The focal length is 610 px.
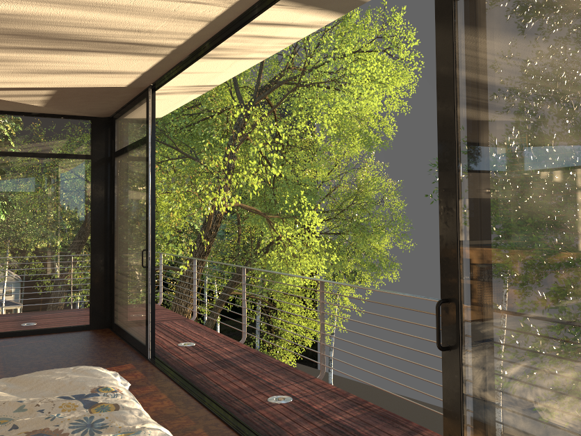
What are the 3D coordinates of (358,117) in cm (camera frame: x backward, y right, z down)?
(-1578, 176, -261)

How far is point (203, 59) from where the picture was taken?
15.7 feet

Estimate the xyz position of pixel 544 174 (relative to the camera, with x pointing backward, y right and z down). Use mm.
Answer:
(-1670, 701, -119)

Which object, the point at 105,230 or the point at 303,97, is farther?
the point at 303,97

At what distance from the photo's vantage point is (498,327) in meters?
1.84

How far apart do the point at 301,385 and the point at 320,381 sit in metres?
0.19

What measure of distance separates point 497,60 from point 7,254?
20.8ft

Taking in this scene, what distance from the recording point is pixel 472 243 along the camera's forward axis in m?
1.93

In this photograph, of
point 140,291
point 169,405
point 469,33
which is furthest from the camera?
point 140,291

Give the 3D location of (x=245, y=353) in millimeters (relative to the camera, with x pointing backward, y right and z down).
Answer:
(-5834, -419, 1266)

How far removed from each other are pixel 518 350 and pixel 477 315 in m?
0.18

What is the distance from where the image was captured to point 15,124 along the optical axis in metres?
6.91

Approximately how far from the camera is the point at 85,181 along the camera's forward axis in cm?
724

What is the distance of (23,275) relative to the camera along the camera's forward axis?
6.95 meters

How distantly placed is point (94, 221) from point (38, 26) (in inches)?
165

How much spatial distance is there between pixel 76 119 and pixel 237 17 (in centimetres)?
414

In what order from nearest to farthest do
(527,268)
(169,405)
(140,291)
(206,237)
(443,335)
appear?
(527,268)
(443,335)
(169,405)
(140,291)
(206,237)

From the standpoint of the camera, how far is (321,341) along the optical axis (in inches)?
195

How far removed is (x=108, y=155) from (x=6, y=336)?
229 centimetres

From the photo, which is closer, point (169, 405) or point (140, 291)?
point (169, 405)

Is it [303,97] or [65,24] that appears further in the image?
[303,97]

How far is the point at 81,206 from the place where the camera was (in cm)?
722

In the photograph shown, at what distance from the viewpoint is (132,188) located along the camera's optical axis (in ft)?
20.6
